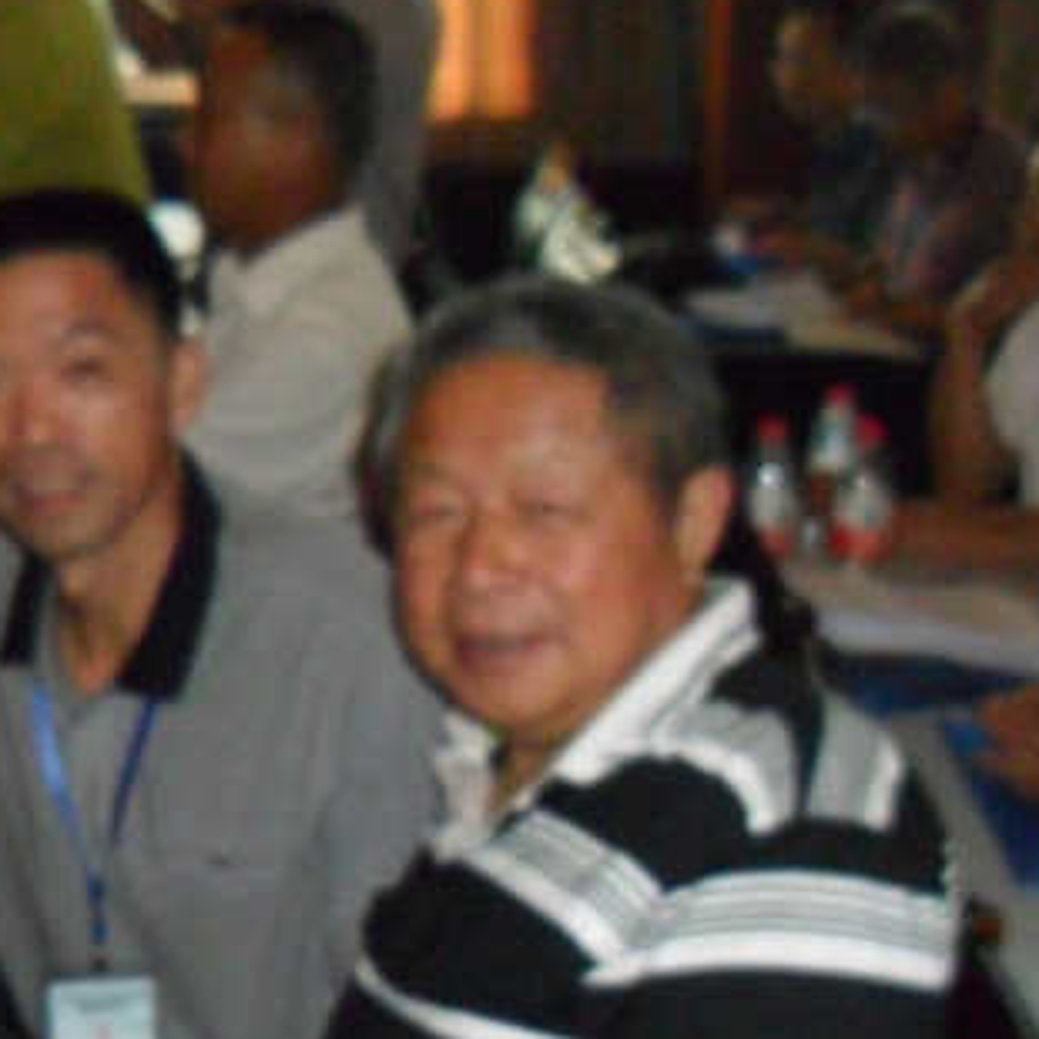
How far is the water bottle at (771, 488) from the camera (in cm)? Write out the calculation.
Edge pixels: (775, 415), (775, 559)
True span ≈ 17.5 cm
Span in the image = 559 − 415 = 144 px
Focal length ≈ 1980 px
Depth = focal length × true span / span in the image = 1980 × 17.5 / 144 = 240.6 cm
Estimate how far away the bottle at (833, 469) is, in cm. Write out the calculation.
Edge pixels: (846, 385), (821, 538)
True span ≈ 19.3 cm
Span in the image = √((846 − 821)² + (538 − 385)²) = 155 px
Depth = focal length × true span / span in the image = 1980 × 19.3 / 155 = 246.5 cm
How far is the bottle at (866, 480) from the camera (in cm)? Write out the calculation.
Edge pixels: (876, 419), (847, 562)
True span ≈ 17.7 cm
Span in the image = √((876 − 847)² + (562 − 419)²) = 146 px
Depth = focal length × true span / span in the image = 1980 × 17.7 / 146 = 240.0 cm
